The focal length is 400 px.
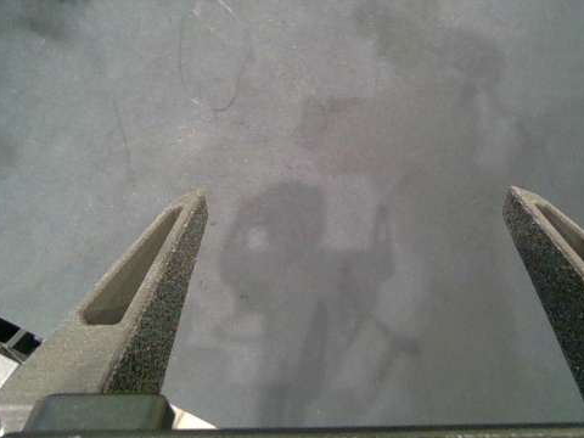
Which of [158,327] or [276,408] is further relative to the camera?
[276,408]

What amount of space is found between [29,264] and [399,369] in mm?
294

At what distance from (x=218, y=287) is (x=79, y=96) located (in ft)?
0.554

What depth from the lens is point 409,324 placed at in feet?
1.020

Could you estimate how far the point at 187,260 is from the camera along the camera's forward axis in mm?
112

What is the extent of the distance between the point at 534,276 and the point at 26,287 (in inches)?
13.20

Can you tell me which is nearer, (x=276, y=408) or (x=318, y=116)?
(x=318, y=116)

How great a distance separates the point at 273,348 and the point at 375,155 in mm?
170

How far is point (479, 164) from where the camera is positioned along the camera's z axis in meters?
0.298

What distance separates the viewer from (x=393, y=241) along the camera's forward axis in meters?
0.304

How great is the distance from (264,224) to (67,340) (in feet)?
0.747

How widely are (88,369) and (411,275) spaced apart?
0.271 metres

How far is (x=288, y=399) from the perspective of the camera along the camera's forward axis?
0.317 meters

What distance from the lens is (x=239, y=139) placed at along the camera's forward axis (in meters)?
0.295

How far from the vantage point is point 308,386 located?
0.316 metres

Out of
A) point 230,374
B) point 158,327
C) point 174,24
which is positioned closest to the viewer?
point 158,327

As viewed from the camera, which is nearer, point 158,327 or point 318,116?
point 158,327

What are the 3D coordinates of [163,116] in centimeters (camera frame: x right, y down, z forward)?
(-9.2, -7.4, 29.2)

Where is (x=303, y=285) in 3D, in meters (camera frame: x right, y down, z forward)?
(0.010, 0.052, 0.307)

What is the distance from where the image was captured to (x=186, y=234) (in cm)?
10.8

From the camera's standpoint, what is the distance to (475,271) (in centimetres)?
30.7

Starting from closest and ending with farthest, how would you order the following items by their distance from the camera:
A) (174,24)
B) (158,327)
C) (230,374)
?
(158,327) → (174,24) → (230,374)

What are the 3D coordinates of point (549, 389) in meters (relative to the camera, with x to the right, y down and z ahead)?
(0.218, 0.146, 0.317)
